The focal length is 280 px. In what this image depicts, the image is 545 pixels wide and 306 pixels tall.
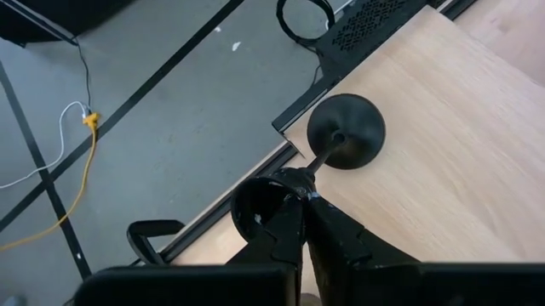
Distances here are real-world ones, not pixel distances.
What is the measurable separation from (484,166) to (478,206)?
0.117ft

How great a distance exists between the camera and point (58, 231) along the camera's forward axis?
1.73 m

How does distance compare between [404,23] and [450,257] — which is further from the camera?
[404,23]

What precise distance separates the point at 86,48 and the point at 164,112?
2.960 feet

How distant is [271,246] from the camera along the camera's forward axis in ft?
0.21

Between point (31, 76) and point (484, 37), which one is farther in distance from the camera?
point (31, 76)

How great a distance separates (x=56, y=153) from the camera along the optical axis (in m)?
1.84

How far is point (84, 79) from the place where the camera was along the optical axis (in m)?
1.88

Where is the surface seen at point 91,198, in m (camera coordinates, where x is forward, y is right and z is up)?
(1.690, -1.132, -0.265)

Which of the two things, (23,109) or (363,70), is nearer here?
(363,70)

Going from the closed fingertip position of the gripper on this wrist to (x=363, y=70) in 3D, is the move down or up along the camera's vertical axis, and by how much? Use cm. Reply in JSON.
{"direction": "up", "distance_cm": 10.5}

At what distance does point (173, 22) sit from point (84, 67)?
74.2cm

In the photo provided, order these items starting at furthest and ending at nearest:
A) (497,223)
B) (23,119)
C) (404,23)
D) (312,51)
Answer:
(23,119), (312,51), (404,23), (497,223)

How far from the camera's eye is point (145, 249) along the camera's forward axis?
0.45 meters

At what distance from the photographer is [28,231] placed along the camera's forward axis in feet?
5.93

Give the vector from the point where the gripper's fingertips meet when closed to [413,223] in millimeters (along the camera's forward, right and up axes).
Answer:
(132, 112, -41)

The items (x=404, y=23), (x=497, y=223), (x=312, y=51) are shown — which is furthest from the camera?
(x=312, y=51)

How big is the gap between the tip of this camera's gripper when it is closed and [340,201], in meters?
0.16

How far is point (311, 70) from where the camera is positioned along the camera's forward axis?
4.578 ft

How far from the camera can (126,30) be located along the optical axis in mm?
1836

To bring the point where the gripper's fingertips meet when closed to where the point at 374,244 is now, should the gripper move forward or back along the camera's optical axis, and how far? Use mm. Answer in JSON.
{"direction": "back", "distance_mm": 44}

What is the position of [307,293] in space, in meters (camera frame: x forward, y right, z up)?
(0.391, 0.047, -0.197)

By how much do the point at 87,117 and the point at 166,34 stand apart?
0.75 m

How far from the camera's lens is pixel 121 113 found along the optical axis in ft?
5.67

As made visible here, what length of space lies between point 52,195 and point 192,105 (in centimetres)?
116.1

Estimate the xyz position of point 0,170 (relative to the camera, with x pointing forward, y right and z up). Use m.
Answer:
(1.990, -1.996, -0.107)

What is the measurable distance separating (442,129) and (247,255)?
9.83 inches
